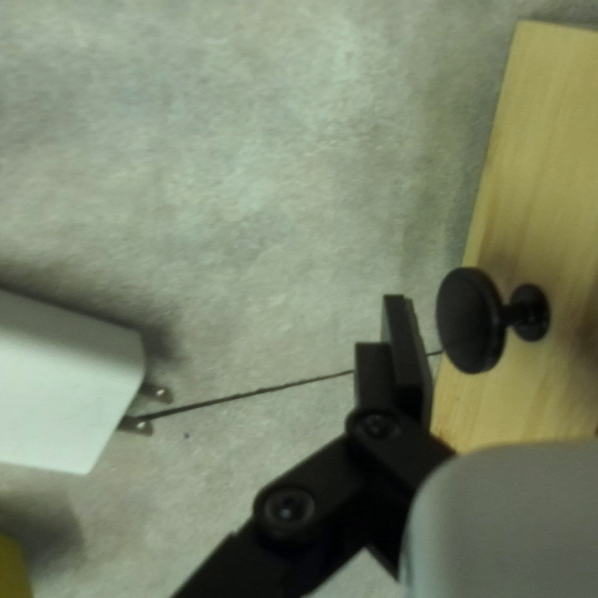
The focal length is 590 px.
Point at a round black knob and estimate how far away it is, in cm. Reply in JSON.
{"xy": [474, 318], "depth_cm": 17.2}
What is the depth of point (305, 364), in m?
0.21
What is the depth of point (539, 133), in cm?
16.6
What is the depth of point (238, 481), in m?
0.22
